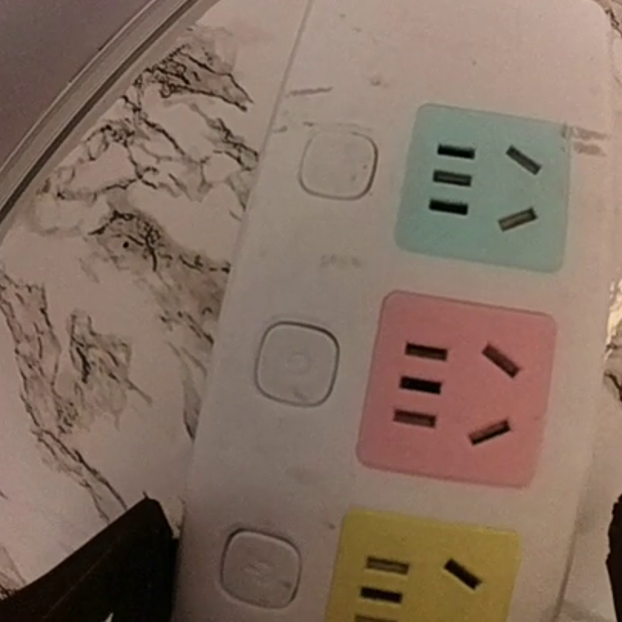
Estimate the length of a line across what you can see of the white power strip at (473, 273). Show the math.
True span ~ 7.6 cm
Edge pixels: (238, 239), (610, 293)
Apparent span = sqrt((610 - 238)**2 + (293 - 239)**2) = 376 px
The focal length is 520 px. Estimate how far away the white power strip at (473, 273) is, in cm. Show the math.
Distance = focal length * true span / apparent span = 520 * 7.6 / 376 = 10.5 cm
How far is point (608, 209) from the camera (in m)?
0.101
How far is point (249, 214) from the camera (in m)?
0.106
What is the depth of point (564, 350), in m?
0.094
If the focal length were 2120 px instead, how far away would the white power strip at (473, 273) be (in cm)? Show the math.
Distance = focal length * true span / apparent span = 2120 * 7.6 / 376 = 42.9 cm
